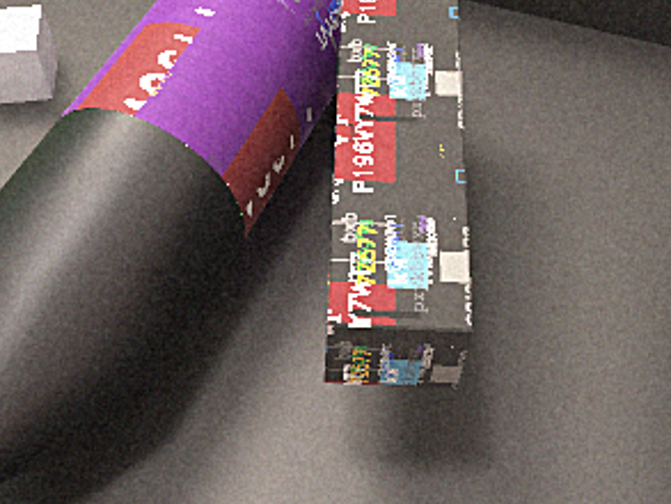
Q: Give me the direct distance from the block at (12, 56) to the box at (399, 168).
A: About 23.8 cm
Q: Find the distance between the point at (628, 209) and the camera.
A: About 47.9 cm
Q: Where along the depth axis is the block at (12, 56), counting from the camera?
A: About 52.3 cm
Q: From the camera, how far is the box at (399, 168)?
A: About 37.7 cm
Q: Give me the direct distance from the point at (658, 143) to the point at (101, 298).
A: About 27.3 cm
